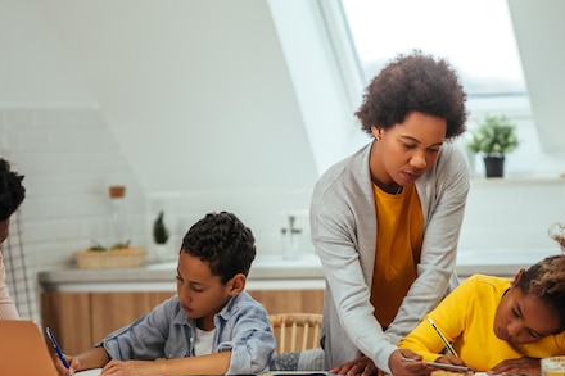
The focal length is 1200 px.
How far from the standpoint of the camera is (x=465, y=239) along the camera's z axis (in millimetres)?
5223

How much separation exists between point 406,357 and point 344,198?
54 centimetres

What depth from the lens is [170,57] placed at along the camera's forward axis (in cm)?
513

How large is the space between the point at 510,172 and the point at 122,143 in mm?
1757

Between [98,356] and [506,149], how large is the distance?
2409 mm

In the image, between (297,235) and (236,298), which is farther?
(297,235)

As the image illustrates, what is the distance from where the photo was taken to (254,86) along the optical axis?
511cm

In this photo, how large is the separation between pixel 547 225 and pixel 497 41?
2.77 ft

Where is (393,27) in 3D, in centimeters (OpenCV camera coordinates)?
(50, -73, 542)

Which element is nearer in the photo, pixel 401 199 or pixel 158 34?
pixel 401 199

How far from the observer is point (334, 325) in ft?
10.8

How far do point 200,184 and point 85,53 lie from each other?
804 millimetres

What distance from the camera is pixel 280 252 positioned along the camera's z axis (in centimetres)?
544

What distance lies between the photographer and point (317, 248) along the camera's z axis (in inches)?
124

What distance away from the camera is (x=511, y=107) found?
5.36 metres

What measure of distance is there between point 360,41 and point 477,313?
265cm

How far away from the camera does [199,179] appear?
5504 mm

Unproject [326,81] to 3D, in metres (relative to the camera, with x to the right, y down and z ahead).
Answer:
(0.20, -0.48, 5.38)

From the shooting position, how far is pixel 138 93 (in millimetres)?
5295

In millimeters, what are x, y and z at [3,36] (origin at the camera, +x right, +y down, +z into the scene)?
(-1152, -625, 4964)
